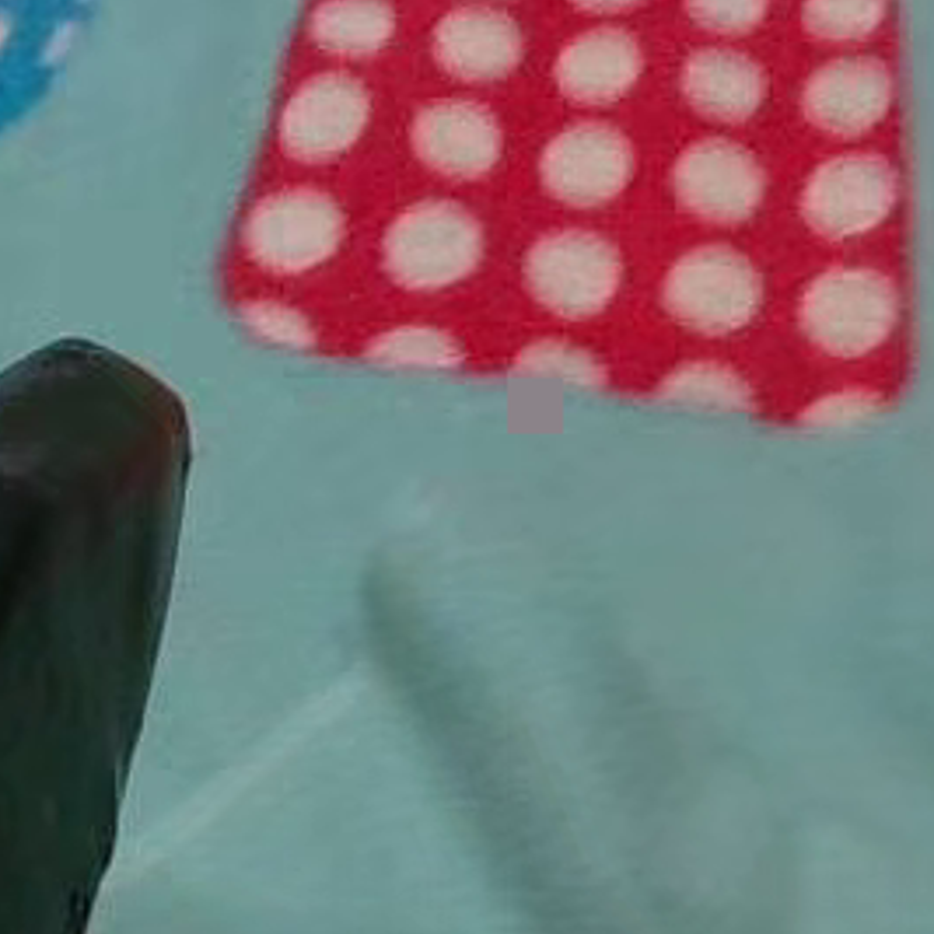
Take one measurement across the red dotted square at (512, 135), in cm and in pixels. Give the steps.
Actual size ≈ 13.4 cm
Edges: (276, 101), (906, 192)
Apparent size = sqrt((906 - 276)^2 + (192 - 101)^2) = 637 px
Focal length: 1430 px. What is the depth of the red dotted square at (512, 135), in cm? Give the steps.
Distance = focal length * actual size / apparent size = 1430 * 13.4 / 637 = 30.1 cm
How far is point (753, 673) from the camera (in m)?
0.233
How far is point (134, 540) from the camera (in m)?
0.088
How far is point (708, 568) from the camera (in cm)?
24.4
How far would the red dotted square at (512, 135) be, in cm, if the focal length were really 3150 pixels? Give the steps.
Distance = focal length * actual size / apparent size = 3150 * 13.4 / 637 = 66.3 cm
